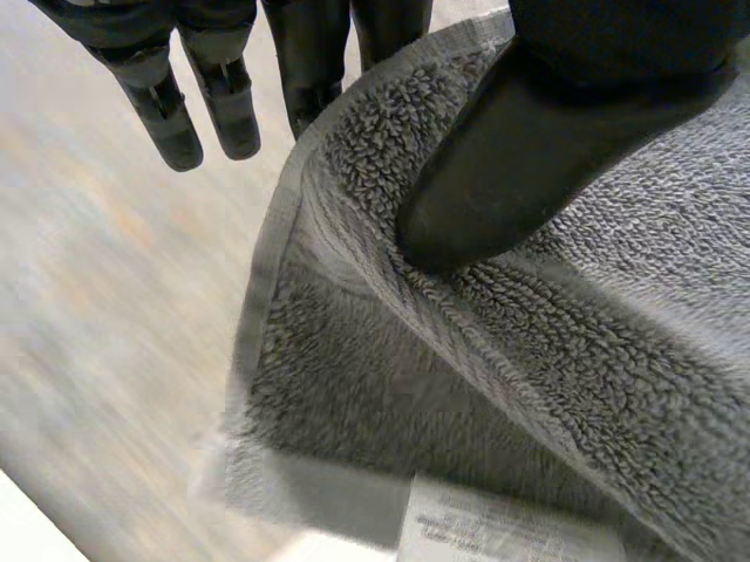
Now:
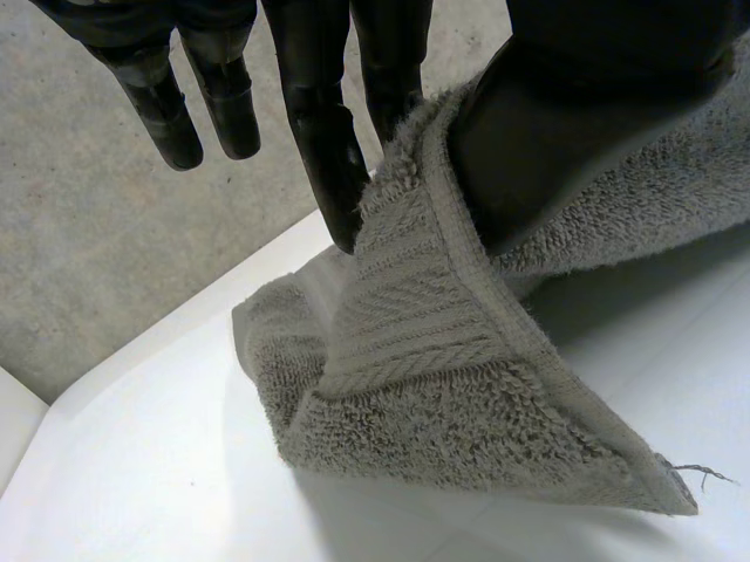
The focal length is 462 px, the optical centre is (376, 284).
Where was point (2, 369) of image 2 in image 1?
out of view
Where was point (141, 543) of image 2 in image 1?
out of view
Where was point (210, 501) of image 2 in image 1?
out of view
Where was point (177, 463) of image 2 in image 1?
out of view
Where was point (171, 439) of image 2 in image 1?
out of view
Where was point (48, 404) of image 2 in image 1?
out of view
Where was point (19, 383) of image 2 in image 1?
out of view
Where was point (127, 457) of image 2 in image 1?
out of view
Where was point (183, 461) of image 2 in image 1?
out of view
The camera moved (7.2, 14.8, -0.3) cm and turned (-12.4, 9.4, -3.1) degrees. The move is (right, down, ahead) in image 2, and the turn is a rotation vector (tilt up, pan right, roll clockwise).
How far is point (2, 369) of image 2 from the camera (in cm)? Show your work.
Same point in image 1: out of view, so can't triangulate
Estimated depth: about 55.1 cm
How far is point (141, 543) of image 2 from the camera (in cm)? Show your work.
Same point in image 1: out of view, so can't triangulate
Estimated depth: about 25.9 cm
